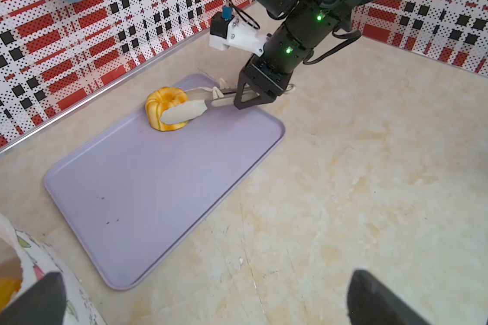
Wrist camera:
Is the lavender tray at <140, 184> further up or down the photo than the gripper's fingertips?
up
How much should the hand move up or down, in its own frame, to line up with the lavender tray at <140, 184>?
222 millimeters down
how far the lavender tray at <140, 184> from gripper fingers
411 millimeters
